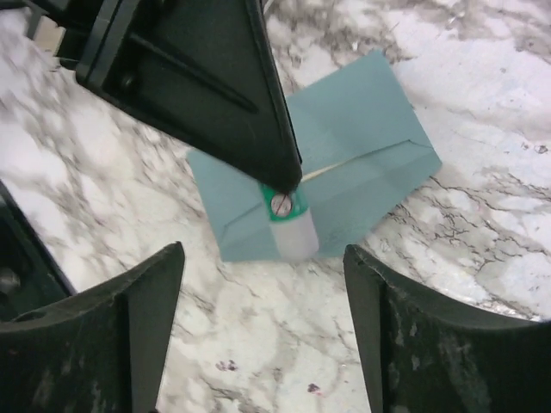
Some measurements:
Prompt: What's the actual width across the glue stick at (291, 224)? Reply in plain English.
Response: Approximately 1.9 cm.

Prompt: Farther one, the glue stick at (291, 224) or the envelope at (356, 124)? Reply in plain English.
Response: Looks like the envelope.

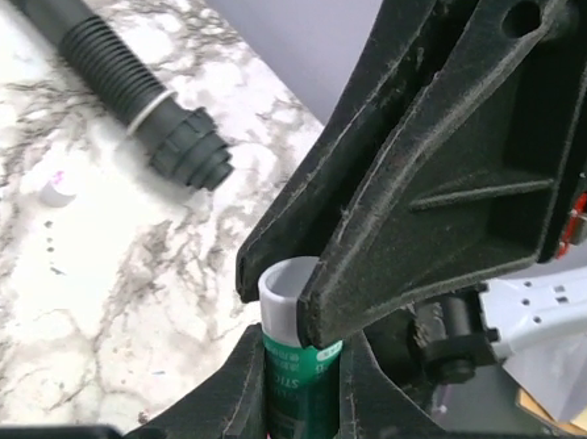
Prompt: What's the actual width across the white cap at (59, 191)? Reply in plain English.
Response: Approximately 2.5 cm.

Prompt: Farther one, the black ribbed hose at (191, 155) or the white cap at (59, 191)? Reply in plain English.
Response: Looks like the black ribbed hose.

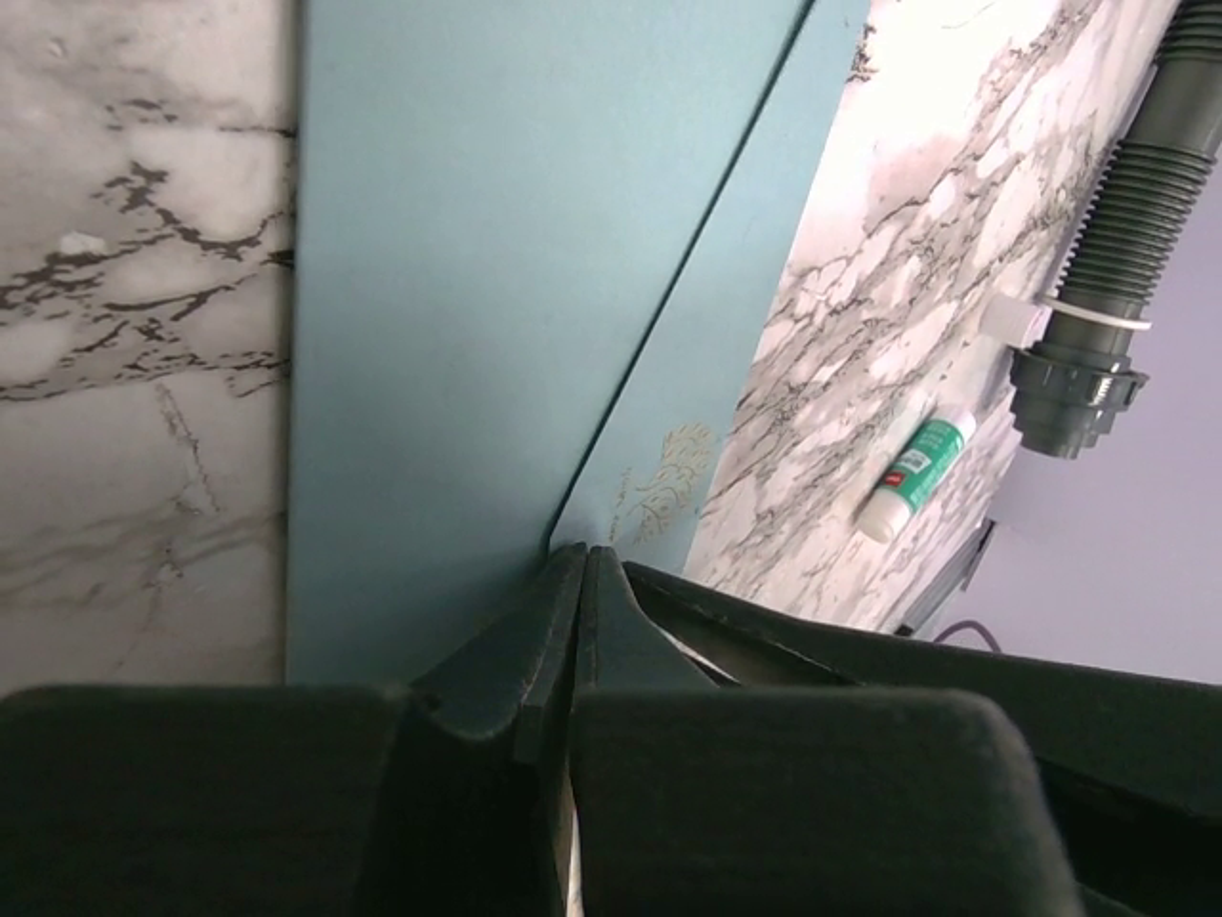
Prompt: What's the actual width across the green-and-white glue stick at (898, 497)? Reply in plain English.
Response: Approximately 2.0 cm.

